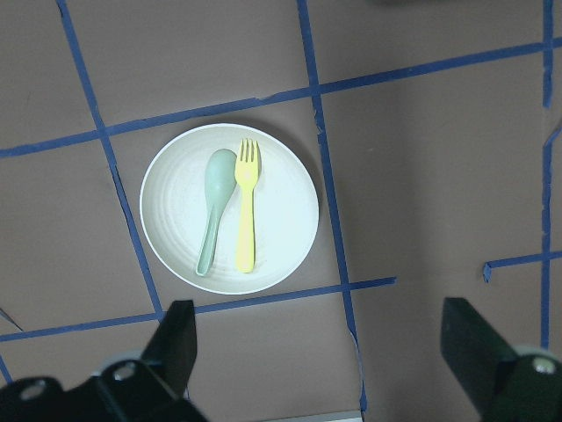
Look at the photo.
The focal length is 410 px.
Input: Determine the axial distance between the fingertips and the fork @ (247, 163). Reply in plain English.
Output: The forward offset of the fork @ (247, 163) from the gripper's fingertips along the gripper's axis is 29.7 centimetres.
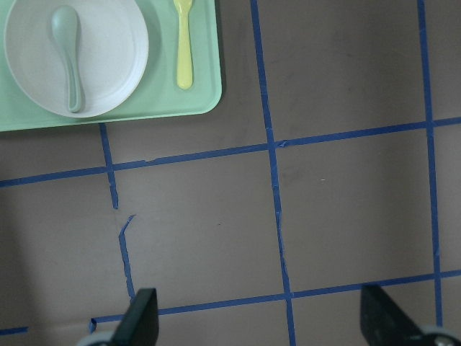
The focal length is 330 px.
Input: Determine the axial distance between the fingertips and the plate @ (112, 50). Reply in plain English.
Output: The forward offset of the plate @ (112, 50) from the gripper's fingertips along the gripper's axis is 33.8 centimetres.
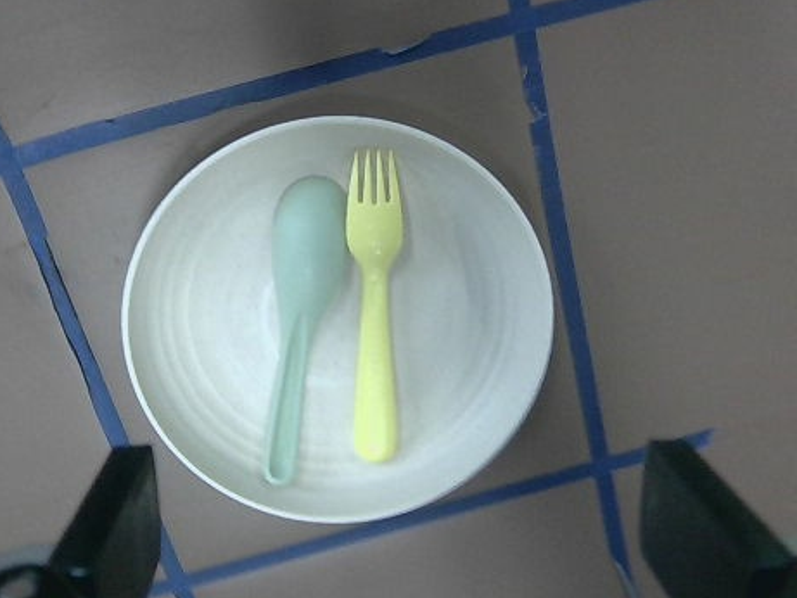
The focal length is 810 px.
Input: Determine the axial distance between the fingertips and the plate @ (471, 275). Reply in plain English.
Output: The forward offset of the plate @ (471, 275) from the gripper's fingertips along the gripper's axis is 24.0 centimetres.
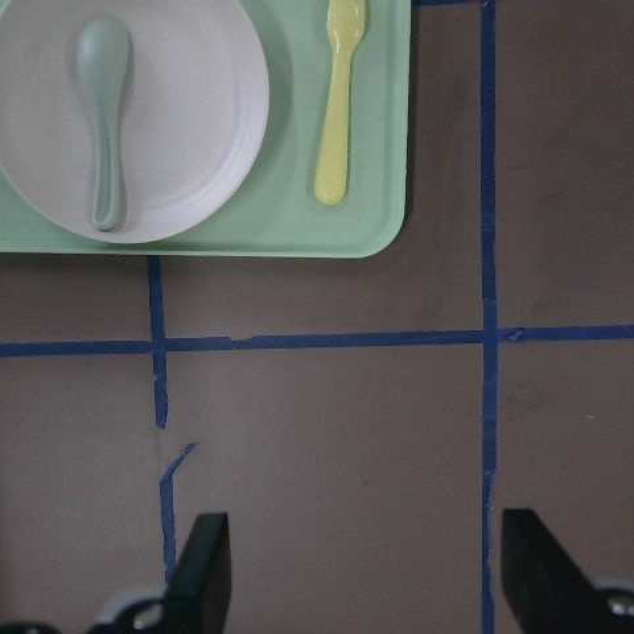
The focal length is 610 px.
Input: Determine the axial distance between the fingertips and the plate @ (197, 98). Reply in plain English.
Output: The forward offset of the plate @ (197, 98) from the gripper's fingertips along the gripper's axis is 29.3 centimetres.
